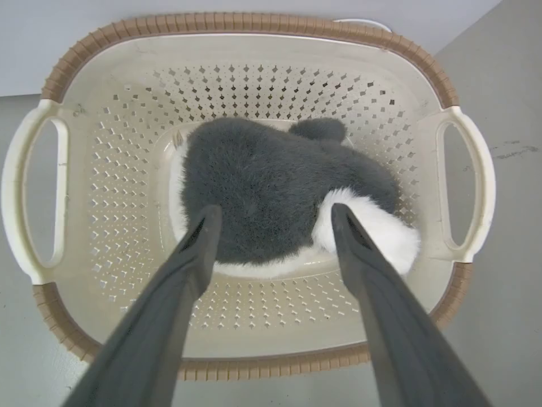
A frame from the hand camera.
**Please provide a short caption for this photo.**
Grey and white plush item in a laundry basket.

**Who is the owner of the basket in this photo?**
The photo cannot tell.

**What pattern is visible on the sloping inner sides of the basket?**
Rows of small perforated holes.

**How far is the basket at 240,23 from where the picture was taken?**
19.3 centimeters

